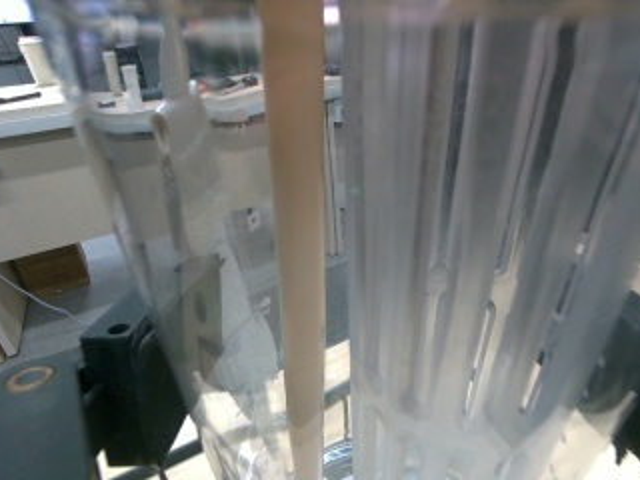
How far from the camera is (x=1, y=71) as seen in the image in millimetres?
3497

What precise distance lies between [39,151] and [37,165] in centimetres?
4.1

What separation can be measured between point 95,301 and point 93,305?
2.7cm

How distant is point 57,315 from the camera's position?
5.183 ft

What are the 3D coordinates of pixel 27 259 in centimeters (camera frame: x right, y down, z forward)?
(-104.7, 6.9, 160.3)

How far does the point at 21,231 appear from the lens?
1302mm

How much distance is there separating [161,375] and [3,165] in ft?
4.645

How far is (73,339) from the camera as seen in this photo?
4.794ft

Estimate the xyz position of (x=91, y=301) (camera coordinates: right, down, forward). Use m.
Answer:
(-0.847, 0.227, 1.652)

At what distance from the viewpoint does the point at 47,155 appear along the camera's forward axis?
1.236 metres

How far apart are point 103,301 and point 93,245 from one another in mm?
503

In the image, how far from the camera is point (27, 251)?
133.5 centimetres

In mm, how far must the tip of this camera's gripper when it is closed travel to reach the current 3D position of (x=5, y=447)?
82

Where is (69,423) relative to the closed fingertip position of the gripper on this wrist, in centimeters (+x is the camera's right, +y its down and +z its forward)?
(-4.6, 1.5, -5.8)

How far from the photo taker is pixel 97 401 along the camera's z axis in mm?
66

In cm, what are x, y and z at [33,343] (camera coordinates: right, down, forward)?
(-93.7, 33.8, 146.1)

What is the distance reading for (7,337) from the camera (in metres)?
1.394

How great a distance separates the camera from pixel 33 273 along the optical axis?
163.6 cm

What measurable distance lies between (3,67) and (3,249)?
3067mm
